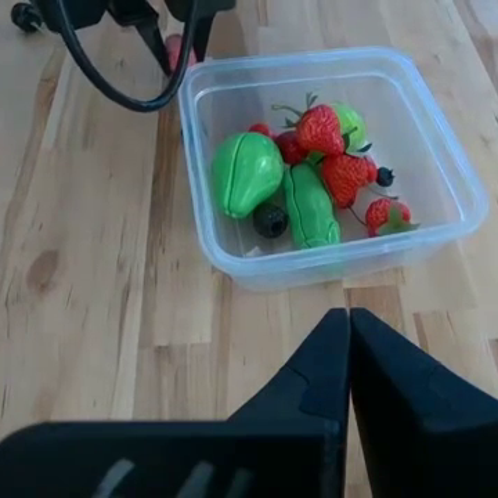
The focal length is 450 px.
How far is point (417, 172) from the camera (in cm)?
32.9
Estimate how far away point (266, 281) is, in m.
0.292
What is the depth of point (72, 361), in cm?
26.7
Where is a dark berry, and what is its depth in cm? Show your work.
Position in the image: (269, 216)
Endpoints: (254, 215), (286, 227)
Apparent size = sqrt((286 - 254)^2 + (227 - 215)^2) = 34 px
Physical size ≈ 2.5 cm
Distance = focal length * physical size / apparent size = 450 * 2.5 / 34 = 33.1 cm
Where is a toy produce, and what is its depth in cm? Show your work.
Position in the image: (248, 161)
Endpoints: (218, 147), (268, 197)
Apparent size = sqrt((268 - 218)^2 + (197 - 147)^2) = 71 px
Physical size ≈ 4.9 cm
Distance = focal length * physical size / apparent size = 450 * 4.9 / 71 = 31.1 cm
